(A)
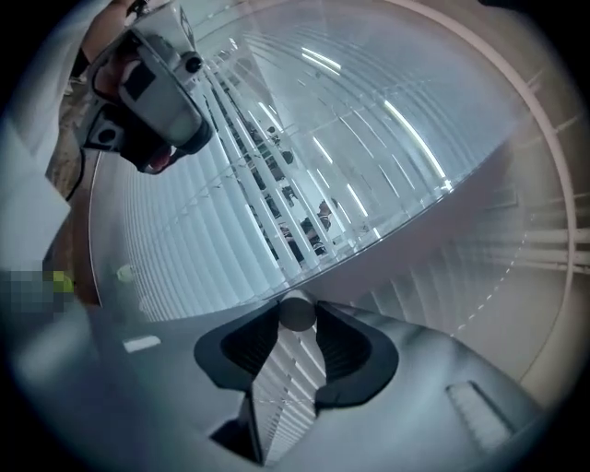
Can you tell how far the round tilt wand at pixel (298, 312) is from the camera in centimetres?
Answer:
9.7
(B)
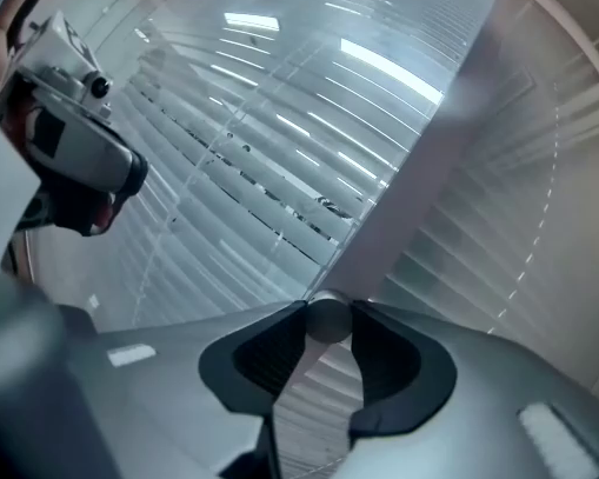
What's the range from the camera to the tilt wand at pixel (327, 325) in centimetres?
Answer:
10.9
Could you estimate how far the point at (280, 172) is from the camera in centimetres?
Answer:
14.7
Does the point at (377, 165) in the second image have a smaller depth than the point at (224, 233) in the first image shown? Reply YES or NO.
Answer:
YES
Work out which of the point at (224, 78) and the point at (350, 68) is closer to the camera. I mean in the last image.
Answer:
point at (350, 68)
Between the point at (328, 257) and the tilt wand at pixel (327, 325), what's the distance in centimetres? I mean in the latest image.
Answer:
5.4
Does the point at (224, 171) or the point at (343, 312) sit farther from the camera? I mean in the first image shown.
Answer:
point at (224, 171)
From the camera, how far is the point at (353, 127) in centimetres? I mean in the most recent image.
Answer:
13.2
